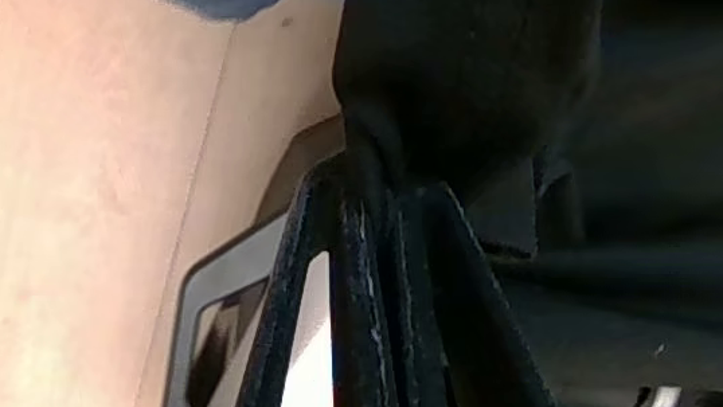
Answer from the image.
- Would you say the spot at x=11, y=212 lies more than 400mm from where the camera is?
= Yes
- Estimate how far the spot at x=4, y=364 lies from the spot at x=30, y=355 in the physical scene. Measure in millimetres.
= 28
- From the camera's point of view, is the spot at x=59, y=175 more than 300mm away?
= Yes
